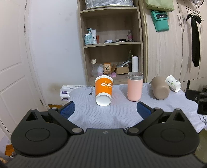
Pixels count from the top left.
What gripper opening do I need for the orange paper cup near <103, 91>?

6.8 cm

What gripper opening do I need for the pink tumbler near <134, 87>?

5.9 cm

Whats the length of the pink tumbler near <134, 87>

12.2 cm

